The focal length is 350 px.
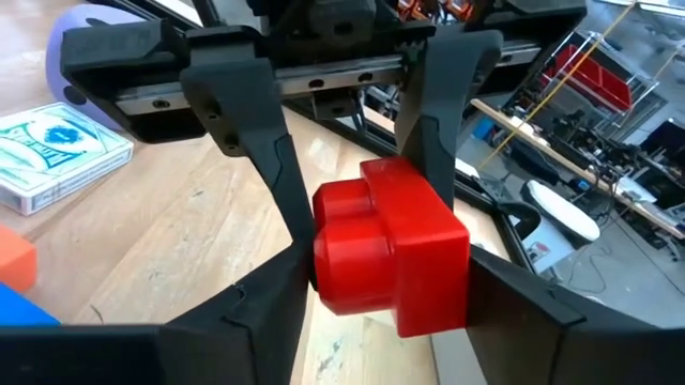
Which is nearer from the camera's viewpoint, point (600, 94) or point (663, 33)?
point (600, 94)

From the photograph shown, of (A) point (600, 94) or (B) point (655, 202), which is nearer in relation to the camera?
(B) point (655, 202)

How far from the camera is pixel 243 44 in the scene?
120mm

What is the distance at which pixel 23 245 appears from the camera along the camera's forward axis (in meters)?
0.178

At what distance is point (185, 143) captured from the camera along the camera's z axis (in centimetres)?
34.9

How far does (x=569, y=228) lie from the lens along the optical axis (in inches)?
68.60

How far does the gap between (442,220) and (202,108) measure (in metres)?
0.088

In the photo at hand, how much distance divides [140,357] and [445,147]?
109 mm

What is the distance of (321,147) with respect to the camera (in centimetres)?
48.6

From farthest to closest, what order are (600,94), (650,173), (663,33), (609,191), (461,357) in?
(650,173)
(663,33)
(600,94)
(609,191)
(461,357)

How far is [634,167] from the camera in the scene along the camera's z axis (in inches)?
99.66

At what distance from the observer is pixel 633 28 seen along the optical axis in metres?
4.123

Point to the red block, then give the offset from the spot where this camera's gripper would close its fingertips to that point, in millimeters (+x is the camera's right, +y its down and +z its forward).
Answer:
[391,257], offset (2, -2, -20)

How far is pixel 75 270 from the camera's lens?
0.212 meters

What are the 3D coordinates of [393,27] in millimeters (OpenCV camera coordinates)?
(19, -63, 130)

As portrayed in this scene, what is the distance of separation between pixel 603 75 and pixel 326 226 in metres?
4.336

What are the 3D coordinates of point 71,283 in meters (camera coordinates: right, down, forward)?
(-0.163, 0.054, 0.205)

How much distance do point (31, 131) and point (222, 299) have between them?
275 millimetres
